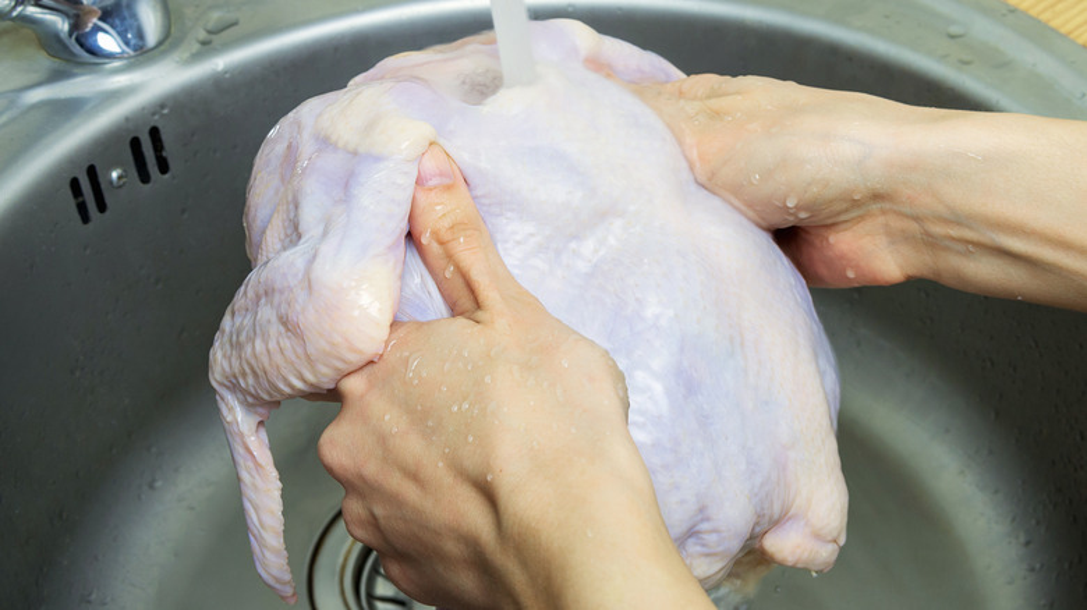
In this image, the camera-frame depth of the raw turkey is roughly 60.9 cm.
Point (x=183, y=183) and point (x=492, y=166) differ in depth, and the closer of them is point (x=492, y=166).
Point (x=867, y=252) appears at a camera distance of 68.2 cm.
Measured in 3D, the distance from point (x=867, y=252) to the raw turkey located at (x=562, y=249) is 15.5 cm.
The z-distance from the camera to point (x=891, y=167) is 64.5 cm.
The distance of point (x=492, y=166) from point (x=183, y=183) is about 24.7 cm.
